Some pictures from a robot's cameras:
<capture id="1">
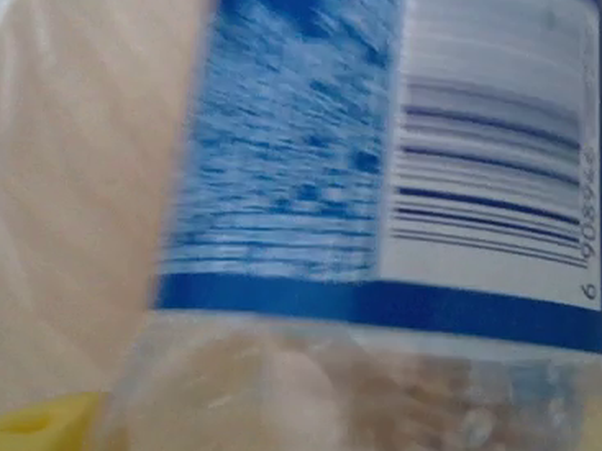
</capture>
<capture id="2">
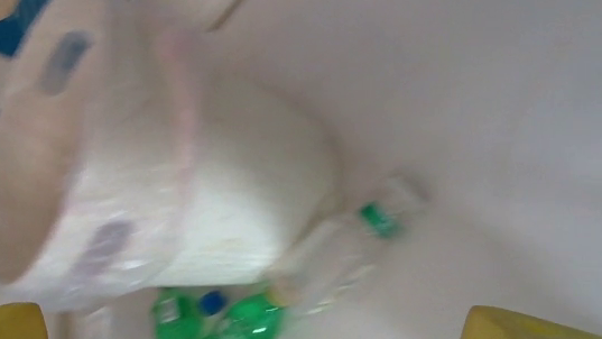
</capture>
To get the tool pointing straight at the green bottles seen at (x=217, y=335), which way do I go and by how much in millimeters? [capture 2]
left 37 mm, down 311 mm
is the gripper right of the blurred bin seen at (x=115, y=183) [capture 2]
yep
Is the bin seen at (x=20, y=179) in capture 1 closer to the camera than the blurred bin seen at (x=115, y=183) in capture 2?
yep
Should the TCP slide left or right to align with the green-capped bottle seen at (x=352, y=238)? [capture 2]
right
